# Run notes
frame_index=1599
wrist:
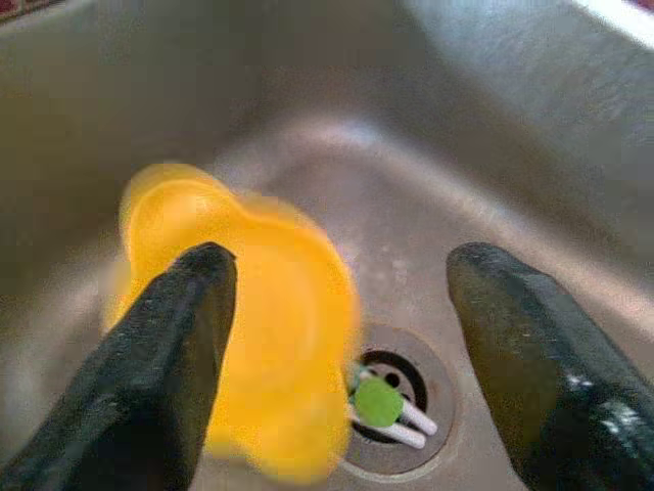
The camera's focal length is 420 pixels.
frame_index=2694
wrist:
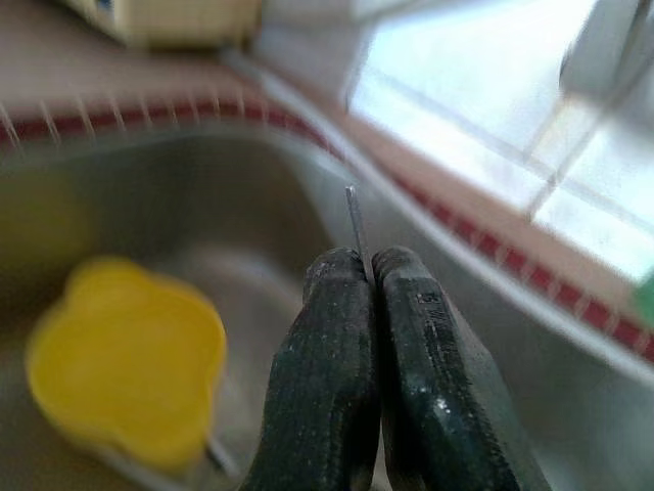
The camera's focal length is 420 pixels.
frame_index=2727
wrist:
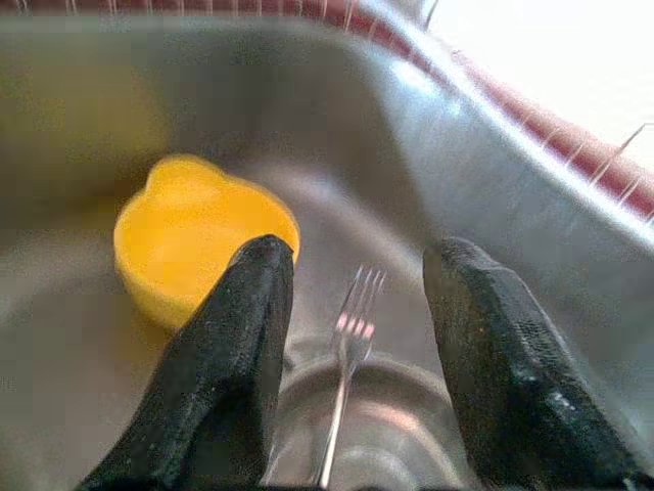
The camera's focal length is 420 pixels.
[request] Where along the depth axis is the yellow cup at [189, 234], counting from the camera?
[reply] 269 mm
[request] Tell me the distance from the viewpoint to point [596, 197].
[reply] 243 mm
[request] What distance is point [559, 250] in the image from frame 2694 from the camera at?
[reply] 308 mm
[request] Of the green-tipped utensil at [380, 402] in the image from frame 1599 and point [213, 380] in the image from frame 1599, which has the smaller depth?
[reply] point [213, 380] in the image from frame 1599
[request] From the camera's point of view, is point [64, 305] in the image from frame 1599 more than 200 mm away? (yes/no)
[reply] yes
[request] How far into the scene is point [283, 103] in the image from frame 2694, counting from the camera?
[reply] 331 mm
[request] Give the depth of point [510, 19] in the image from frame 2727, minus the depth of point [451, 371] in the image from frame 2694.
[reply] 261 mm
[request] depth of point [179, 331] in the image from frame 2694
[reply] 259 mm
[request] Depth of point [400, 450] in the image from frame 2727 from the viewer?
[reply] 233 mm
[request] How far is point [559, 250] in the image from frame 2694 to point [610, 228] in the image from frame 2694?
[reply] 41 mm
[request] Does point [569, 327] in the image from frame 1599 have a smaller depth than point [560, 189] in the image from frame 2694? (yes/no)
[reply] yes
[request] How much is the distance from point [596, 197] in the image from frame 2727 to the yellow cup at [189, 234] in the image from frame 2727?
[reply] 256 mm
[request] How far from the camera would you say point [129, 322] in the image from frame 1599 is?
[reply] 64 mm
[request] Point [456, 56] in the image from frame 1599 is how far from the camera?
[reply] 225 mm
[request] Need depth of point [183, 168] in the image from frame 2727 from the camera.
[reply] 274 mm
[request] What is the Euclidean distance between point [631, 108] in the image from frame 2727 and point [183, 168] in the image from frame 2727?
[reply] 322 mm
